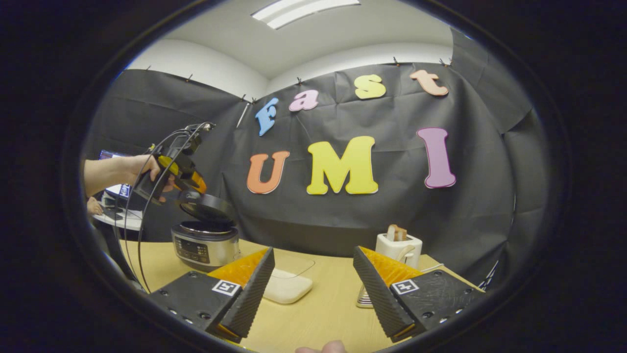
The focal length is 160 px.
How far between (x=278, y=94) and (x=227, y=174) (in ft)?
2.906

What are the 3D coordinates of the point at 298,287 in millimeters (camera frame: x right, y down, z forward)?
(-34, 296, 368)

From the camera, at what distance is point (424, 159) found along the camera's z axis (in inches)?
21.86

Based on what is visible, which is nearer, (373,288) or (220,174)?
(373,288)

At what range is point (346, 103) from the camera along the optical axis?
2.678ft

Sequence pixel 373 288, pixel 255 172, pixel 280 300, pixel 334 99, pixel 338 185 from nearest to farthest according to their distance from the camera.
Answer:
pixel 373 288, pixel 280 300, pixel 338 185, pixel 334 99, pixel 255 172

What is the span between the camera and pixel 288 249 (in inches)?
32.87

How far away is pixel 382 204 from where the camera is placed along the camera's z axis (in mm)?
633

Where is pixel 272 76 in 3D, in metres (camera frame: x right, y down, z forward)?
(-0.657, -2.246, 2.045)

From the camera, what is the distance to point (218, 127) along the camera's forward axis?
1131mm

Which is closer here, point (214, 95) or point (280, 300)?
point (280, 300)

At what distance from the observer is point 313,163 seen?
0.834 m

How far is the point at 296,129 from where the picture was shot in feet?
3.128

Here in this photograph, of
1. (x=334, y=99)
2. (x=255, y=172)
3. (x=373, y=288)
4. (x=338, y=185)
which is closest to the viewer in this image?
(x=373, y=288)

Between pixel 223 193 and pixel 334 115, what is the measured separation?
1.035 meters

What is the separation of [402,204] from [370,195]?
14.9cm

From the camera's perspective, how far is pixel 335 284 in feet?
1.430

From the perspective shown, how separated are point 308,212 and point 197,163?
1.001 metres

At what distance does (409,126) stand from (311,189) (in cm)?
61.7

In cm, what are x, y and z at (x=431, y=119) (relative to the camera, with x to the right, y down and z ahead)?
(58.5, -39.3, 54.3)

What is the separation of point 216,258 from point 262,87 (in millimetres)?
2643

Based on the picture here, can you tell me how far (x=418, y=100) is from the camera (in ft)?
1.922
